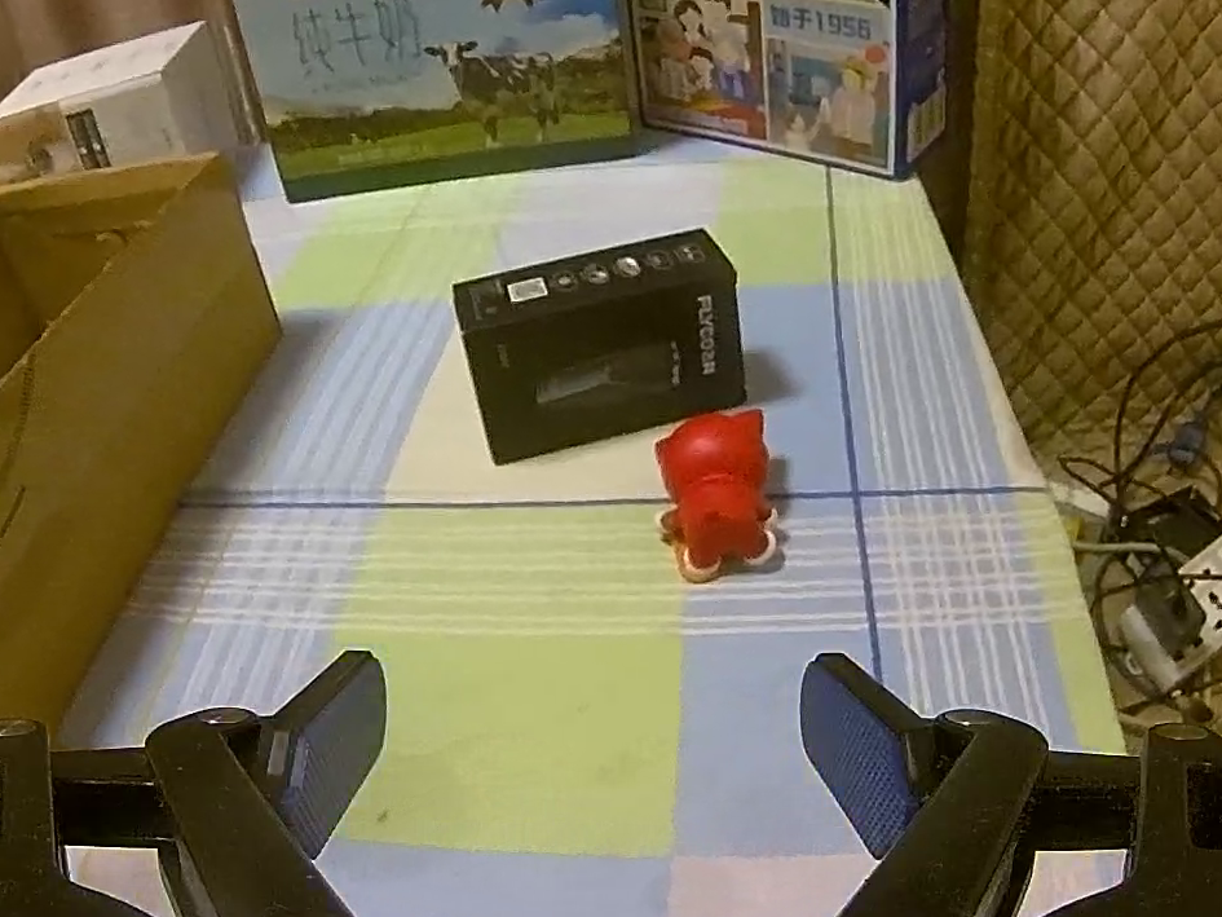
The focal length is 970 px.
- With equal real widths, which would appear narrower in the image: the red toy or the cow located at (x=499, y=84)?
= the cow
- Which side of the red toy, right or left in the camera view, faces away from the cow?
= right
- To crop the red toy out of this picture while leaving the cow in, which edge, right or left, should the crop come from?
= right
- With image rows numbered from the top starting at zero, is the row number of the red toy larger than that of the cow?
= yes
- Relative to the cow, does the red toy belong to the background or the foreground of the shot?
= the foreground
